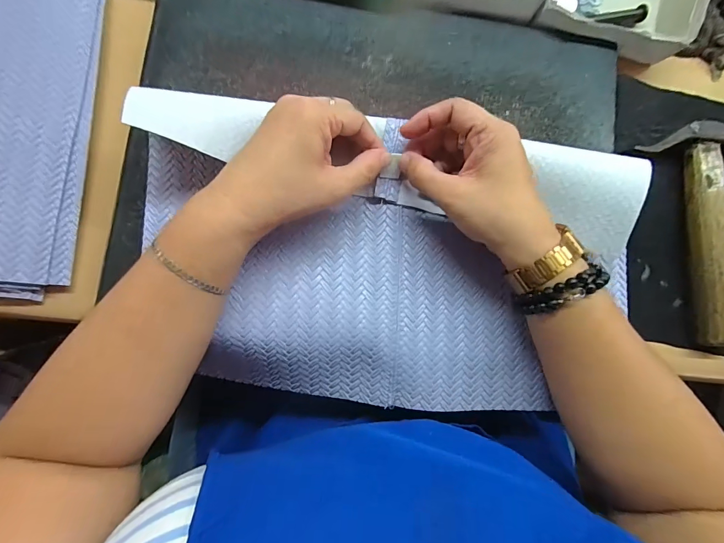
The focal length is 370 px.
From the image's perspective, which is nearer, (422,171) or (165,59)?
(422,171)

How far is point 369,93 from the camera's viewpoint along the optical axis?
31.2 centimetres

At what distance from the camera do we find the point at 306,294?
0.941 feet

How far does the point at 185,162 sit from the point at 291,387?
0.203 meters

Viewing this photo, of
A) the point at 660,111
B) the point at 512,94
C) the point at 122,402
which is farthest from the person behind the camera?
the point at 660,111

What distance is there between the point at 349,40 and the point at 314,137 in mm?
137

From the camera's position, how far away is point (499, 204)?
241 mm

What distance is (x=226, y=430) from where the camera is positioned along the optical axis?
37.1cm

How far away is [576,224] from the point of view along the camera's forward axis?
0.296 meters

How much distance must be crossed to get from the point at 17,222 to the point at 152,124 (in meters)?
0.144

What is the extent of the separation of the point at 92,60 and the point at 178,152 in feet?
0.370

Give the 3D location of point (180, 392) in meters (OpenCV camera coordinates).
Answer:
(-0.130, 0.086, 0.262)

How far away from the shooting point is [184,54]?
301 millimetres

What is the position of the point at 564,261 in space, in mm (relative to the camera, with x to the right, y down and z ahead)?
(133, -6, 241)

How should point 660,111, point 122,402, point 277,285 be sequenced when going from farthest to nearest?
point 660,111
point 277,285
point 122,402

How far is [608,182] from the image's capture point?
0.279 meters

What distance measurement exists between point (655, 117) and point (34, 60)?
0.549m

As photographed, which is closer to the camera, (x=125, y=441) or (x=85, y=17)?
(x=125, y=441)

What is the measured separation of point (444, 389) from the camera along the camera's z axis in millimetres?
298

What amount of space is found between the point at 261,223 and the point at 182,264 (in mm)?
55

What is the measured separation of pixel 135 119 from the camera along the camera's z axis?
0.234 meters

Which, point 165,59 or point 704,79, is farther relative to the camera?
point 704,79

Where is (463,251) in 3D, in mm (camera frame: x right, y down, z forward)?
(84, -16, 303)
